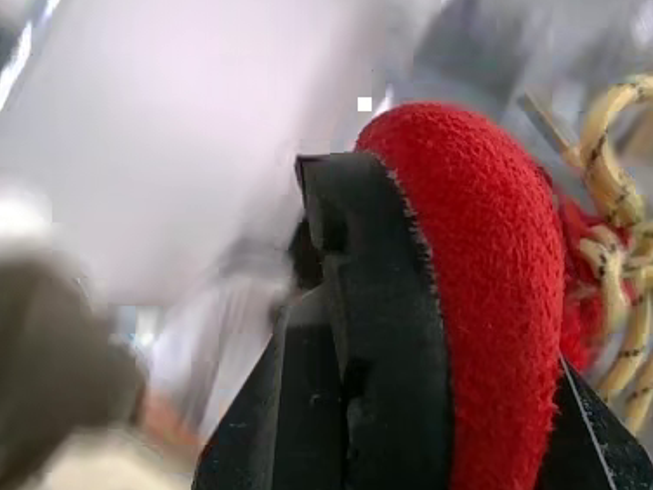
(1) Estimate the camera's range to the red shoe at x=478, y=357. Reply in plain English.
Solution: Roughly 6.1 cm from the viewpoint.
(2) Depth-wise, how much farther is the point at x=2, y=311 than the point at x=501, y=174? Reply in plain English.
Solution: The point at x=2, y=311 sits 16.4 cm further back.
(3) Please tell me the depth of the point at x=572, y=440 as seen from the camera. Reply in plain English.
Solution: The depth is 6.6 cm.
